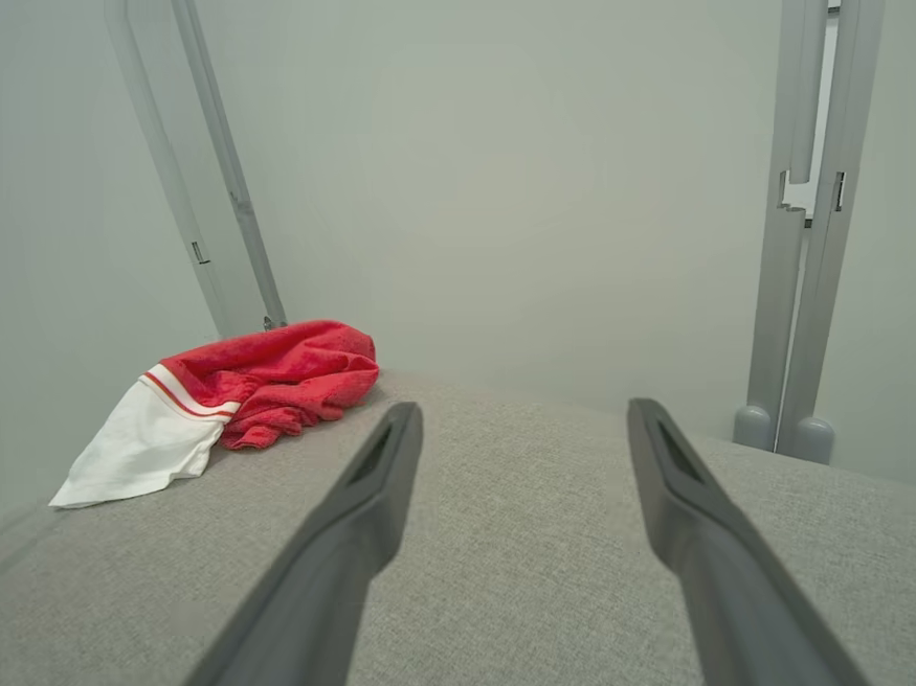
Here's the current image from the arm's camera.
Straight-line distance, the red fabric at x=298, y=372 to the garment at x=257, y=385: 0.034 m.
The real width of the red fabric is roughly 0.138 m.
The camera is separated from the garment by 0.422 m.
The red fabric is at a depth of 0.435 m.
